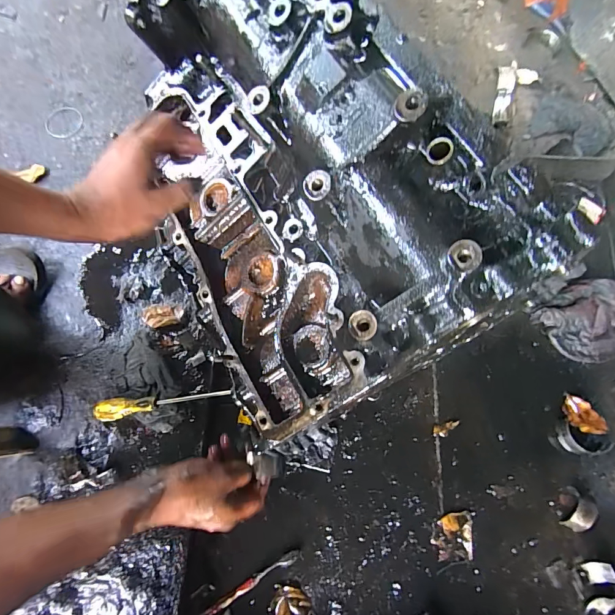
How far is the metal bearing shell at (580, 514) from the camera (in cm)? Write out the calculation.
Endpoints: (593, 501), (566, 528)
Physical size: about 5.3 cm
Size in the image = sqrt((593 - 566)^2 + (528 - 501)^2) = 38 px
Focal length: about 370 px
Depth = focal length * physical size / size in the image = 370 * 5.3 / 38 = 51.6 cm
